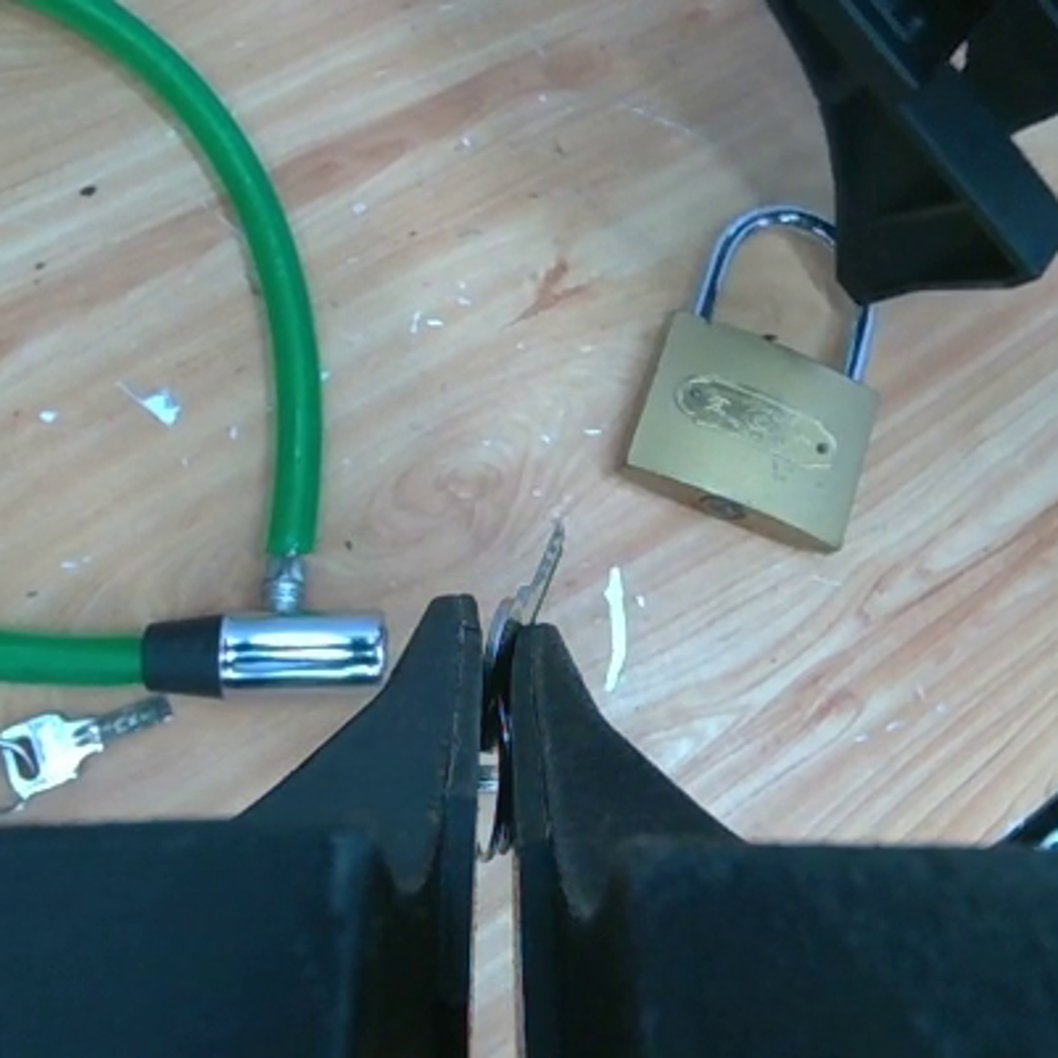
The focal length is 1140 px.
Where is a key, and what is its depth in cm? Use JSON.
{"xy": [62, 740], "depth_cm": 27.6}
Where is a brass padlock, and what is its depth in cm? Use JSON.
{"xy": [753, 431], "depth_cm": 31.9}
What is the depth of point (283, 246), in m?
0.310
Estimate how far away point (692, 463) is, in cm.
31.6
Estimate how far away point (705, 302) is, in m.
0.337
